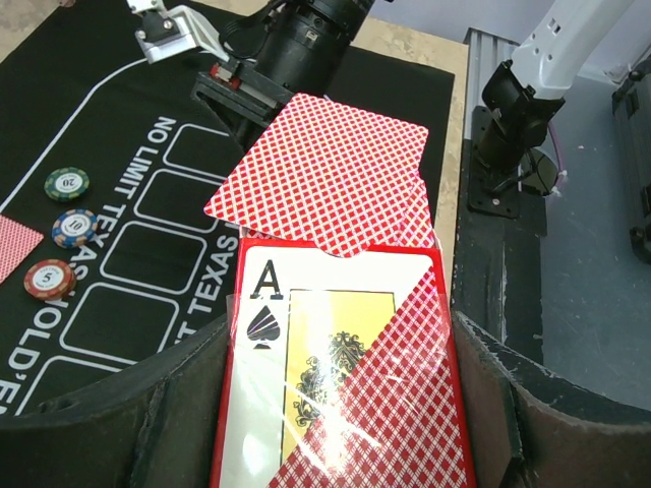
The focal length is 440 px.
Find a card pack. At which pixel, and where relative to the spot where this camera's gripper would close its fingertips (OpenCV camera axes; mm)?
(341, 398), offset (-4, 13, -38)

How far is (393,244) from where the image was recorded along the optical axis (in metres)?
0.141

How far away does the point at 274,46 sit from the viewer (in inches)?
12.46

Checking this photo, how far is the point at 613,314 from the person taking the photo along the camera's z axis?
1.660 ft

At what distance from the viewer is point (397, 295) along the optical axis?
0.421ft

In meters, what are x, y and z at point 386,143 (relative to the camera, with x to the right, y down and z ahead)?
(0.024, -0.040, 0.172)

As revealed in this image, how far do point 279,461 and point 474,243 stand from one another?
48.6 centimetres

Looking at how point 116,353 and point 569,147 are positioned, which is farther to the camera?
point 569,147

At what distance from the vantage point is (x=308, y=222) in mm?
143

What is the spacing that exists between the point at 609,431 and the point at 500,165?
578 millimetres

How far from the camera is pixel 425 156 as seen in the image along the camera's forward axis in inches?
24.03

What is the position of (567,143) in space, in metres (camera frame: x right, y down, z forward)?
(0.377, -0.157, 0.646)

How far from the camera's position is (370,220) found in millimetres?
146

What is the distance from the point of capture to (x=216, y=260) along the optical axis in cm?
50.0

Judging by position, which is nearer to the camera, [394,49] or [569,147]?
[569,147]

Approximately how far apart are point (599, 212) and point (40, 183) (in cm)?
71.5

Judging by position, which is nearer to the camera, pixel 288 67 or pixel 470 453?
pixel 470 453

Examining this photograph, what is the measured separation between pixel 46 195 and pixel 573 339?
0.626m
